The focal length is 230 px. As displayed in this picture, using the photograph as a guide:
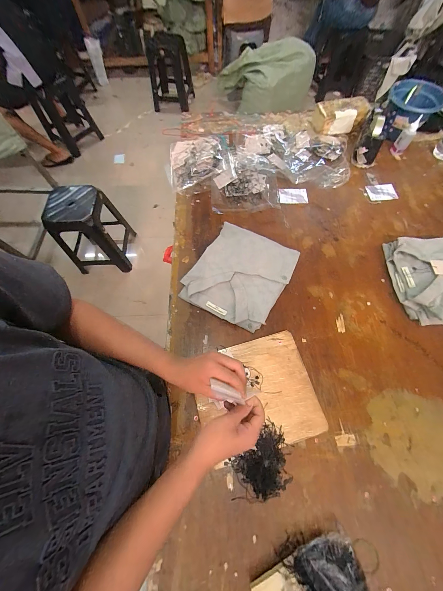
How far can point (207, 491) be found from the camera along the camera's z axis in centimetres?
48.9

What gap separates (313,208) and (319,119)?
43.9cm

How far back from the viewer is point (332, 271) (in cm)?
70.0

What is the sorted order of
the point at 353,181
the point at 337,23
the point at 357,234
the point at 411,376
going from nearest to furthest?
the point at 411,376
the point at 357,234
the point at 353,181
the point at 337,23

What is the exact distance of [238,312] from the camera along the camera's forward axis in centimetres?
60.4

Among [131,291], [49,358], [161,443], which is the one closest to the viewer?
[49,358]

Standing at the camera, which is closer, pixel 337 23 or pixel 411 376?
pixel 411 376

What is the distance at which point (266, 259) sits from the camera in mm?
663

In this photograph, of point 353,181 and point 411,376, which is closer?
point 411,376

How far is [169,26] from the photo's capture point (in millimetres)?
1742

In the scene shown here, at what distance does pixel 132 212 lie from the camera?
171.8 cm

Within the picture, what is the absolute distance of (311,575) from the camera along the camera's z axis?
15.41 inches

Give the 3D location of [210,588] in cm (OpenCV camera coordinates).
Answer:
(-2.1, 56.0, 43.1)

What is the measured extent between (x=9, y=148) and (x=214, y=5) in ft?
6.116

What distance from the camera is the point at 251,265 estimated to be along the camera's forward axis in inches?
25.89

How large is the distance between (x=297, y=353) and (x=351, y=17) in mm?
2599

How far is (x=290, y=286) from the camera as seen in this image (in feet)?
2.234

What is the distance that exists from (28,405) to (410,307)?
0.809 m

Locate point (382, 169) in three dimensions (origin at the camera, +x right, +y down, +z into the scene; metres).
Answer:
(0.622, -0.487, 0.871)

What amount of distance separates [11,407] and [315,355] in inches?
23.35

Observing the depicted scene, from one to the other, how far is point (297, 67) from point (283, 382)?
81.52 inches

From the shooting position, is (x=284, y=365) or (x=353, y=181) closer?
(x=284, y=365)

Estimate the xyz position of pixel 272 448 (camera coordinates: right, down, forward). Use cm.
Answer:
(11.6, 34.7, 51.3)
